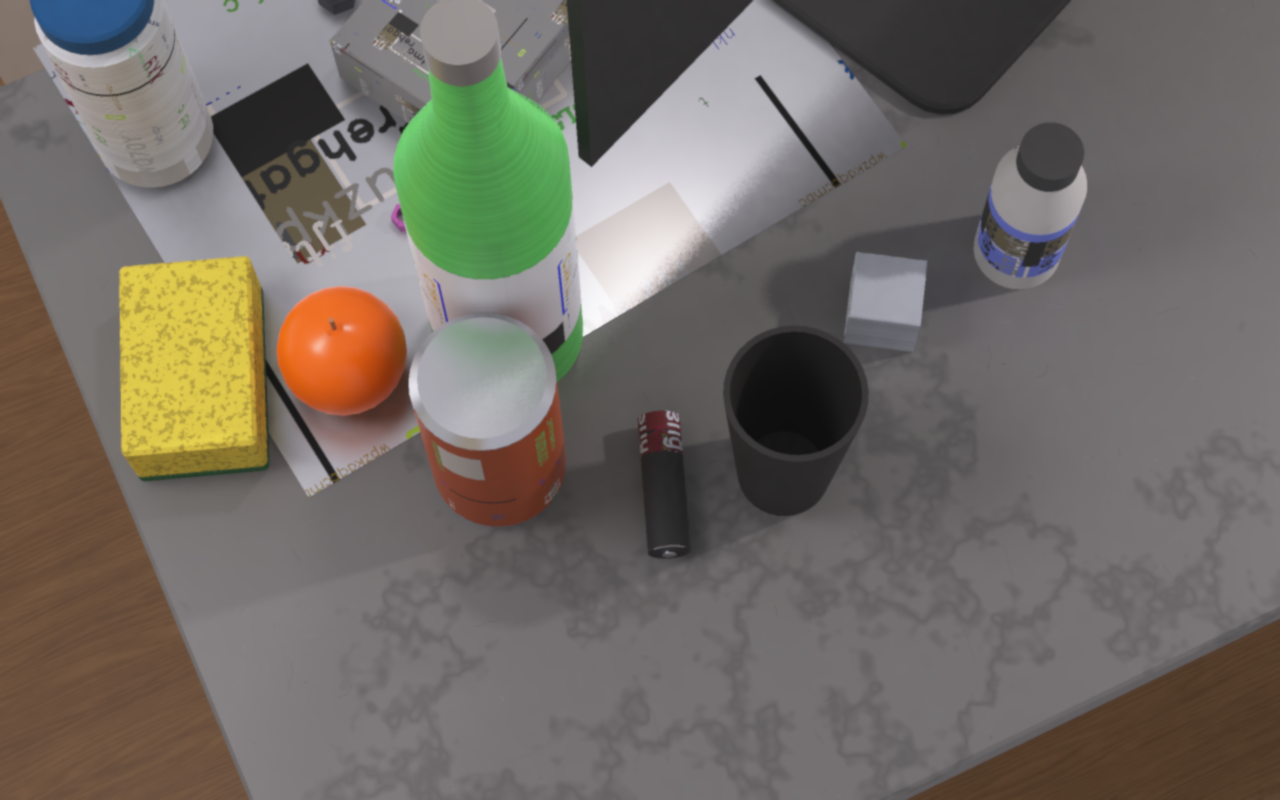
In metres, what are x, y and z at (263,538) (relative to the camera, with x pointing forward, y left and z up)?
(1.110, 0.185, -0.068)

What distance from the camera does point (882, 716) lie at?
107.7cm

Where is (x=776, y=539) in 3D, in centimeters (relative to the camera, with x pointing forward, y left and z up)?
(110.8, -6.7, -6.8)

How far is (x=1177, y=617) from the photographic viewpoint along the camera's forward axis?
1.092 meters

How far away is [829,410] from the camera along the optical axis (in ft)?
3.536

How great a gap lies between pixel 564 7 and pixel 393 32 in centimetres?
8.9

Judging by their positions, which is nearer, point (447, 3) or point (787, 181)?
point (447, 3)

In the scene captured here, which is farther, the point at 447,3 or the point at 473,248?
the point at 473,248

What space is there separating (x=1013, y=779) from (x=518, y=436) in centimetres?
101.8

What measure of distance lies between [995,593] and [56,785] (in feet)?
3.517

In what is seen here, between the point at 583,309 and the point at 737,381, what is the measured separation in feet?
0.464

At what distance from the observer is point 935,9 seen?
1.199m

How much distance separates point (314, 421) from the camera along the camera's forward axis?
1.131 m

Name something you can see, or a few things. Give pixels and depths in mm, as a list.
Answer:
- bottle (1032, 207): 1075 mm
- cube (885, 301): 1113 mm

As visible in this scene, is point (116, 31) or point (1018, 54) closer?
point (116, 31)

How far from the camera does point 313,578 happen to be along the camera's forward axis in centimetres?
110.3

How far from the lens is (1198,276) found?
1.155 metres

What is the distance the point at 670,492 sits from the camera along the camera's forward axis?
1.095 m
